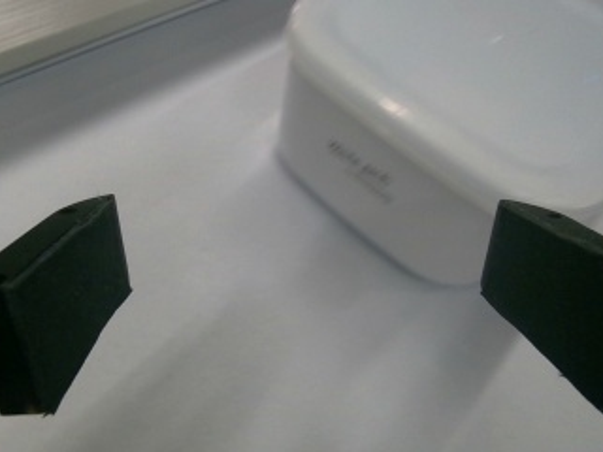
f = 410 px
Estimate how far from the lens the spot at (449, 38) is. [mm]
144 millimeters.

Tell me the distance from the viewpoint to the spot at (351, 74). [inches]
4.9 inches.

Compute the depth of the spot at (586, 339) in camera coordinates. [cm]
7.3 centimeters.

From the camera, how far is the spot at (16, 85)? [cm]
17.9 centimeters.

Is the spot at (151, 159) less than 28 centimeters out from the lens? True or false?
True.

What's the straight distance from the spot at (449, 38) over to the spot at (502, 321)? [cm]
10.7 centimeters.

